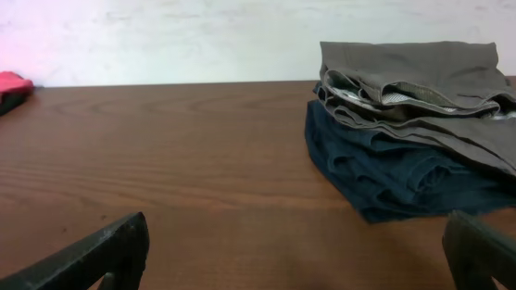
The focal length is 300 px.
> After the wrist spins the camera 180 degrees about its viewing axis, where does the grey garment seen at (441, 77) appear, right or left?
left
> If the grey garment seen at (441, 77) were nudged away from the picture's centre line, which way would it travel, left or right?
right
> Turned upside down by a half turn, would the image show the navy garment seen at (400, 179) in its right half?
no
